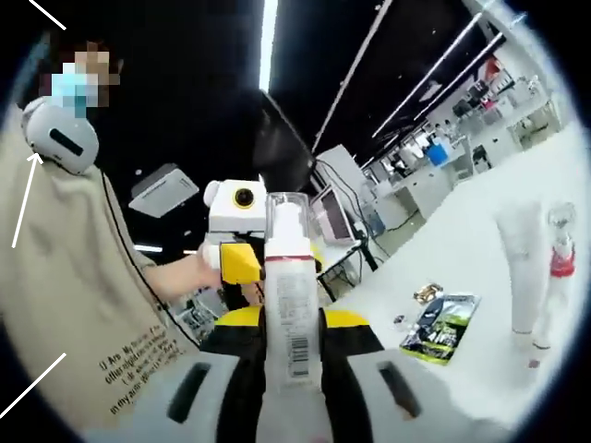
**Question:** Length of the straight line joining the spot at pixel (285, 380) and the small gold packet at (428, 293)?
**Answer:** 41.5 cm

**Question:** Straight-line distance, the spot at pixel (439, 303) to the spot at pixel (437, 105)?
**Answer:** 596.9 cm

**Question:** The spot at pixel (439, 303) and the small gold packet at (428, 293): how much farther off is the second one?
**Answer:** 5.6 cm

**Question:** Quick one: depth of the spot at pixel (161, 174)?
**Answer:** 210.1 cm

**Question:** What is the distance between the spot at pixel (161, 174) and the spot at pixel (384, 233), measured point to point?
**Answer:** 403.7 cm

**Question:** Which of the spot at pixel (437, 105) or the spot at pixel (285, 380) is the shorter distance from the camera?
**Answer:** the spot at pixel (285, 380)

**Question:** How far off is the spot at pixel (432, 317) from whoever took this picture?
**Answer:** 26.5 cm

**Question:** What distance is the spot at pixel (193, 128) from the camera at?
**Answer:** 199.6 cm

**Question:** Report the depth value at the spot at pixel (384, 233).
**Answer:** 366.5 cm

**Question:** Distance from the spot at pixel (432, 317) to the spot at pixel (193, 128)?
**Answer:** 265.5 cm

